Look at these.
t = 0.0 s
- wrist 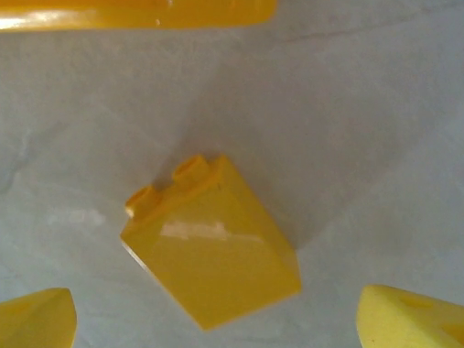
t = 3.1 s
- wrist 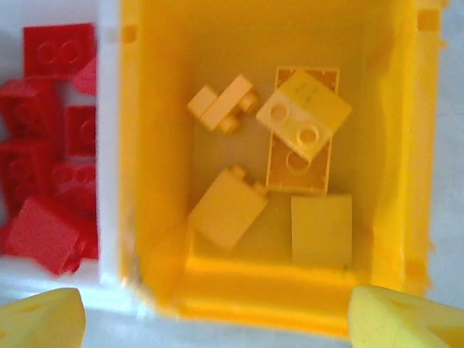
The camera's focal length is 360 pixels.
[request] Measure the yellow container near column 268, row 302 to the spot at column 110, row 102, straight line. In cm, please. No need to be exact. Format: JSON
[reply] {"result_cm": 12}
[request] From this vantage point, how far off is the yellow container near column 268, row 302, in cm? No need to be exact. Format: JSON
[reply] {"result_cm": 19}
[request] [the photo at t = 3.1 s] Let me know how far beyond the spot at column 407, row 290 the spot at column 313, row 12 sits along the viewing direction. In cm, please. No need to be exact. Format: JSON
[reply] {"result_cm": 5}
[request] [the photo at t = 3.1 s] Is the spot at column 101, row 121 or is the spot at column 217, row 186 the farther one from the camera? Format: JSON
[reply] {"result": "spot at column 217, row 186"}
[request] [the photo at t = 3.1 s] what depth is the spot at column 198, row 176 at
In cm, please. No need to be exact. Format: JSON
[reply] {"result_cm": 22}
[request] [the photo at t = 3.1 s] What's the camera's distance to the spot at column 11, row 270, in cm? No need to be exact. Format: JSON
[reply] {"result_cm": 21}
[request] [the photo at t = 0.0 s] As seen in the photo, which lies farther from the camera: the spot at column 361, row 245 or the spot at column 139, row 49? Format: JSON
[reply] {"result": "spot at column 361, row 245"}
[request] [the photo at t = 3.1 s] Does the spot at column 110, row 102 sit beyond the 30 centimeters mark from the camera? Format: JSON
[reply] {"result": false}
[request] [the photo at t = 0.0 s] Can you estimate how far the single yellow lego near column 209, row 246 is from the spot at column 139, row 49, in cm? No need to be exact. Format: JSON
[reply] {"result_cm": 5}
